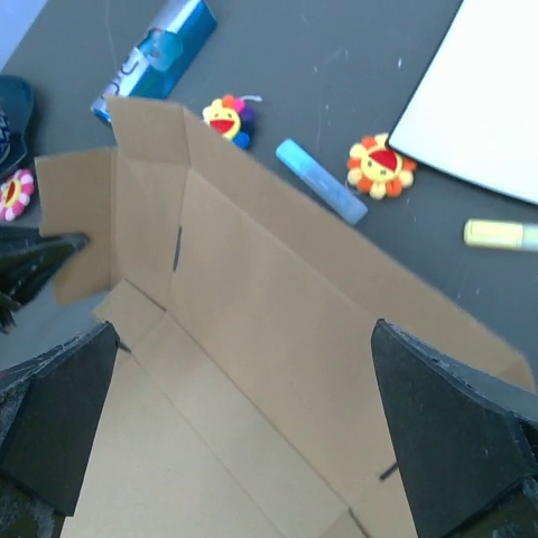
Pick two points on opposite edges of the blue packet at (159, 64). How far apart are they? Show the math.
Actual size ≈ 6.1 cm
Opposite edges: (135, 47), (178, 78)
Size in pixels = sqrt((178 - 135)^2 + (78 - 47)^2) = 53 px
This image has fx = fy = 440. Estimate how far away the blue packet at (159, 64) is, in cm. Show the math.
Depth = focal length * actual size / size in pixels = 440 * 6.1 / 53 = 50.6 cm
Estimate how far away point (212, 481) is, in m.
0.401
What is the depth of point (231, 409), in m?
0.414
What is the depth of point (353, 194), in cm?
44.5
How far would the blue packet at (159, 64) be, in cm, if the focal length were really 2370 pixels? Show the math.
Depth = focal length * actual size / size in pixels = 2370 * 6.1 / 53 = 272.8 cm
